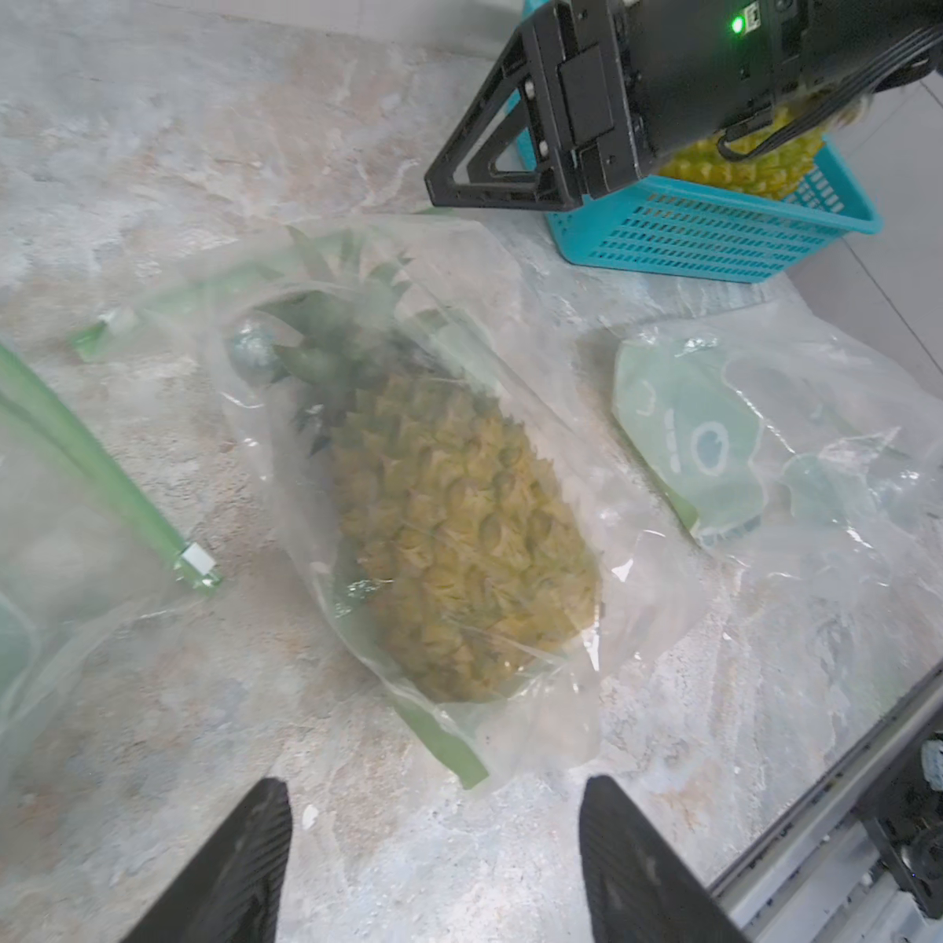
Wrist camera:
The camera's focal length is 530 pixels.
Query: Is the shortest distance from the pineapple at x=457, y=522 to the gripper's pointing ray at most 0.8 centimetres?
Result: no
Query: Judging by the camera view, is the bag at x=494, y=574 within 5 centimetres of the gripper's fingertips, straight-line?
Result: no
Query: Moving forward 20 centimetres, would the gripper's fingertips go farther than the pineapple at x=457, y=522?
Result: yes
